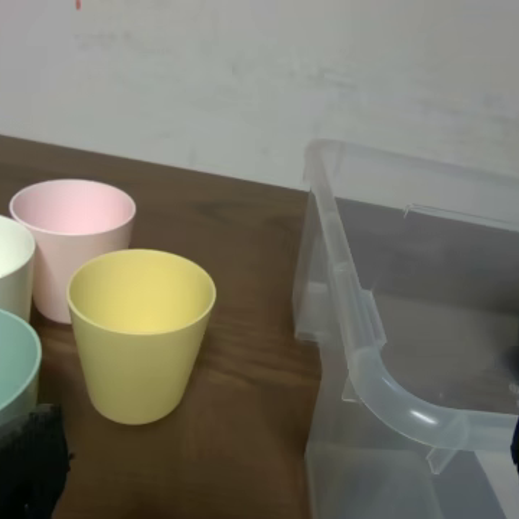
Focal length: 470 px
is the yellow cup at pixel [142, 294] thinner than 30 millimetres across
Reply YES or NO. NO
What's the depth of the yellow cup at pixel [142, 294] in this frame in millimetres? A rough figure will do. Around 293 millimetres
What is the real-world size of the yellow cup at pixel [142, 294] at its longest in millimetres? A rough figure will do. Around 99 millimetres
